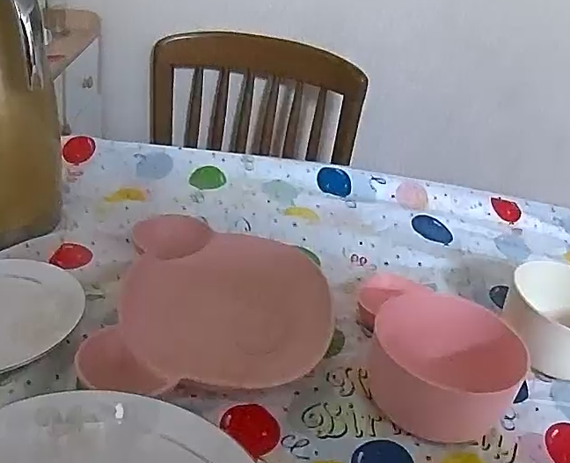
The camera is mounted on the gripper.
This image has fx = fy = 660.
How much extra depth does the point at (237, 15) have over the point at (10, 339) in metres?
Around 0.91 m

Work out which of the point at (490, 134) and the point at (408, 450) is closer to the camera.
The point at (408, 450)

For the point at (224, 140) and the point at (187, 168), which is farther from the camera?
The point at (224, 140)

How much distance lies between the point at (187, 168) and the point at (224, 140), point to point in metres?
Around 0.74 m

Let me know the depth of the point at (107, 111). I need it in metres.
Around 1.45 m

